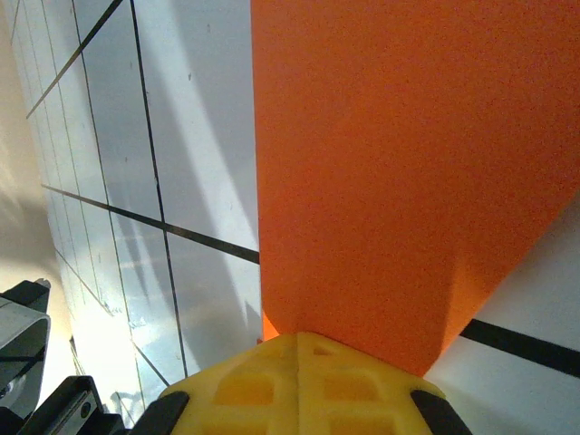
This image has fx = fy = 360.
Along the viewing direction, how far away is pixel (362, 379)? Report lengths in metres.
Approximately 0.070 metres.
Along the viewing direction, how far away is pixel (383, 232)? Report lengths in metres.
Approximately 0.066 metres.
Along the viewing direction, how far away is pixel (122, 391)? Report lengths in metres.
Approximately 0.334 metres.
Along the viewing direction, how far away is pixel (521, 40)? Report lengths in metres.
Approximately 0.045 metres.
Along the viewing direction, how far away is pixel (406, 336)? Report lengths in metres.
Approximately 0.068 metres.
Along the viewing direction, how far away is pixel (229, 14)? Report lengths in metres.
Approximately 0.095 metres.
